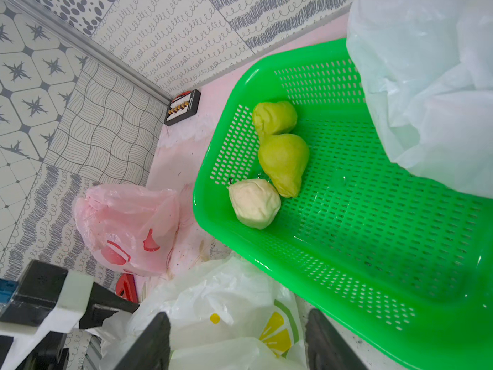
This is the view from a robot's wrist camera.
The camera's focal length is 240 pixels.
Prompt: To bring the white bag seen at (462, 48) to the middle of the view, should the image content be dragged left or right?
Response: left

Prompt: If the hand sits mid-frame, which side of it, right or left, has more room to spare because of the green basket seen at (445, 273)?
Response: left

